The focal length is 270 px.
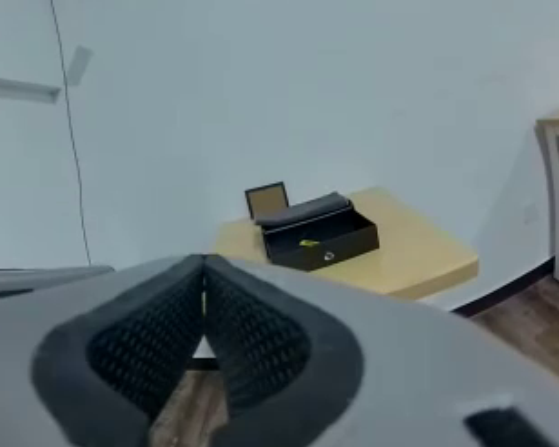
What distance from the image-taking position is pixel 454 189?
1.044 meters

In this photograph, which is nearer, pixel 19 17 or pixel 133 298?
pixel 133 298

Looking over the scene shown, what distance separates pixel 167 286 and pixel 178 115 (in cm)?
102.8

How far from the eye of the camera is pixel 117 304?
0.074 meters

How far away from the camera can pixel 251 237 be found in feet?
2.929

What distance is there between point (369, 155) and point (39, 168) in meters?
1.268

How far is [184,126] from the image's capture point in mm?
970

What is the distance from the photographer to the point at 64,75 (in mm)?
820

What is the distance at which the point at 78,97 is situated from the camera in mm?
923

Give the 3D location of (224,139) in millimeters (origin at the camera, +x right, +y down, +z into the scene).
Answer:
(-202, -311, 987)

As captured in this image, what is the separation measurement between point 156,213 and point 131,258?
10.60 inches

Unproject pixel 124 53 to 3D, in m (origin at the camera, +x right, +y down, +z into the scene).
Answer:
(-0.640, -0.687, 0.863)

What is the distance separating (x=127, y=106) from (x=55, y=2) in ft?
2.234

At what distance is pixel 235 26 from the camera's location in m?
0.841

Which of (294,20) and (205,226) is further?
(205,226)

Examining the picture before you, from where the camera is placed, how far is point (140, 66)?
2.905ft

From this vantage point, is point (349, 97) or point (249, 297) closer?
point (249, 297)

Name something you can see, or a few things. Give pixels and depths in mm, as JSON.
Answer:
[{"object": "box", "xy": [320, 233], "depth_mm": 739}]
